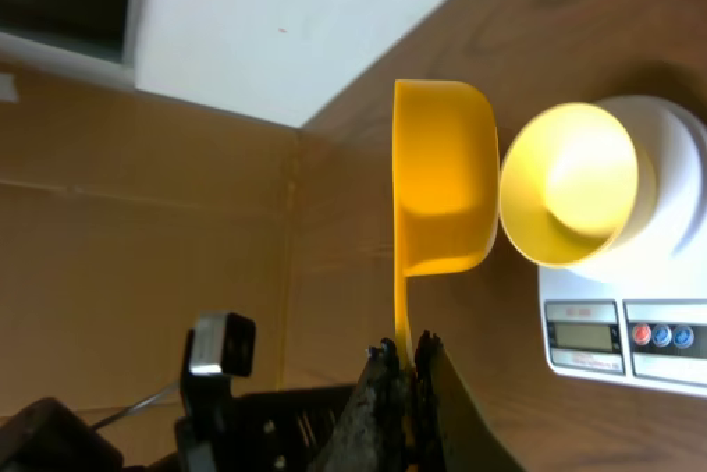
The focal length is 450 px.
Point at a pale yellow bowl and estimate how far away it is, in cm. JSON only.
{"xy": [578, 188], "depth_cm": 35.7}
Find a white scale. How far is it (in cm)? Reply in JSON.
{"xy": [643, 316], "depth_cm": 32.5}
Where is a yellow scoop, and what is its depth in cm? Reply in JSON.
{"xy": [446, 156], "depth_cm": 11.4}
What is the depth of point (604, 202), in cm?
33.7
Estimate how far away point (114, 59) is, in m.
0.876
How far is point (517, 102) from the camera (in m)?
0.486
